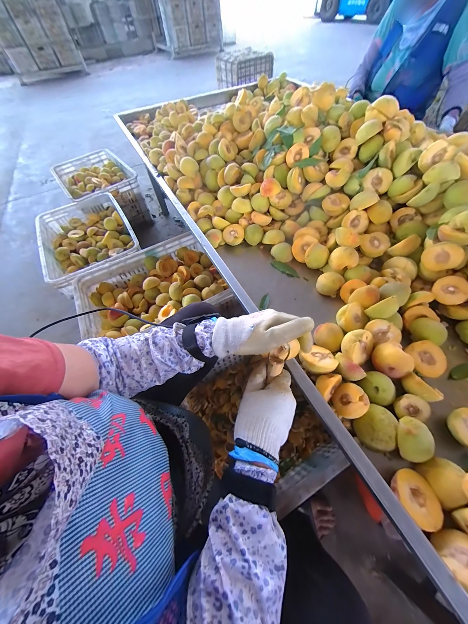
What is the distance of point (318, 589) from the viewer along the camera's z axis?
0.905 ft

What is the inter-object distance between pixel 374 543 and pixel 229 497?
2.101 feet

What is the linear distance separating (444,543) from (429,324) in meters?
0.324

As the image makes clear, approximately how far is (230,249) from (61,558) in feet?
1.946

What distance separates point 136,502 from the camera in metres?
0.201

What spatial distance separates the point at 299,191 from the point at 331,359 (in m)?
0.479

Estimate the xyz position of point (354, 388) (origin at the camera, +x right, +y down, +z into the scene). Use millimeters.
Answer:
(197, 125, 342)

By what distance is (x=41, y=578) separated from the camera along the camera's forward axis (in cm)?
12.9

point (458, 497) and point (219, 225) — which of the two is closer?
point (458, 497)

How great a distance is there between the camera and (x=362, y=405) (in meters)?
0.320

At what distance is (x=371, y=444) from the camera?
0.319 m

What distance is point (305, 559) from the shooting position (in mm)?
314

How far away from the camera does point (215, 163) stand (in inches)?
25.64

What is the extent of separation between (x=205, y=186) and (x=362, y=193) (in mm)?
483

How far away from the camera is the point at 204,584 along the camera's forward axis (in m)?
0.200

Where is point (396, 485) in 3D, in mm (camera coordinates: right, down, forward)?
(220, 234, 282)

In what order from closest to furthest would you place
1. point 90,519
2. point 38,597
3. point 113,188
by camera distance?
point 38,597
point 90,519
point 113,188

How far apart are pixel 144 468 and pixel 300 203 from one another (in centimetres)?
67.0

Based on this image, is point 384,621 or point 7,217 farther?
point 7,217

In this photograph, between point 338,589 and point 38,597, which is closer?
point 38,597

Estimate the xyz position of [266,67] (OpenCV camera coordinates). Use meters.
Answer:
(0.245, -1.851, 1.583)

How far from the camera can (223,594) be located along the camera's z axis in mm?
189

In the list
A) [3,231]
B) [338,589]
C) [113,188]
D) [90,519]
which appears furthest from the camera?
[3,231]
